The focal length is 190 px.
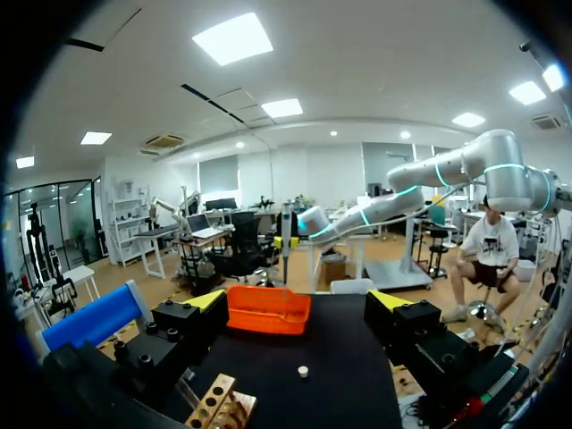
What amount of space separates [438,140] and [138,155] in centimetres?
802.3

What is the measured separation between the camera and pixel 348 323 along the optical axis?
1.762 feet

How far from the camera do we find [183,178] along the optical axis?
542.4cm

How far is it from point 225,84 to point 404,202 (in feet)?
7.847

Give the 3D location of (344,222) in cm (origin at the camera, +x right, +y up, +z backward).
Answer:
(18.9, 0.6, -70.8)

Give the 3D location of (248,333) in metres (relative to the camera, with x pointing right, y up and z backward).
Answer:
(-0.147, -0.345, -0.510)

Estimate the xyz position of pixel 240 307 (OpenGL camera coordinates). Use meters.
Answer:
(-0.206, -0.318, -0.655)

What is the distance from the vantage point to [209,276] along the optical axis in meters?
2.461

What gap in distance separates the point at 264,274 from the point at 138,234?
2.344 m

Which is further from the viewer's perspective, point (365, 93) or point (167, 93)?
point (365, 93)

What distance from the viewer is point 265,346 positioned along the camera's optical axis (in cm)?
45.6

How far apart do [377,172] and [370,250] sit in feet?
8.679

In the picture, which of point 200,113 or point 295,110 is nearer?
point 200,113

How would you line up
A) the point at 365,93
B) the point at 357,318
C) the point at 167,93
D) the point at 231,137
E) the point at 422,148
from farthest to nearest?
the point at 422,148 → the point at 231,137 → the point at 365,93 → the point at 167,93 → the point at 357,318

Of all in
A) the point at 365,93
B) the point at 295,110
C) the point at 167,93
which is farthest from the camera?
the point at 295,110

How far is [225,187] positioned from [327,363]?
600.0 centimetres

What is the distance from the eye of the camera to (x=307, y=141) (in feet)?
15.778

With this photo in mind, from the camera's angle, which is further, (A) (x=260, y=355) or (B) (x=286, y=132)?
(B) (x=286, y=132)

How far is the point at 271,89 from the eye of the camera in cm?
211.9

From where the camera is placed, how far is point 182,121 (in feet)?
8.342

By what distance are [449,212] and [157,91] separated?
17.502 ft

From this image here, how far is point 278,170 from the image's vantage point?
17.126ft

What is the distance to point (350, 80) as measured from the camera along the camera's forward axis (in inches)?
74.08
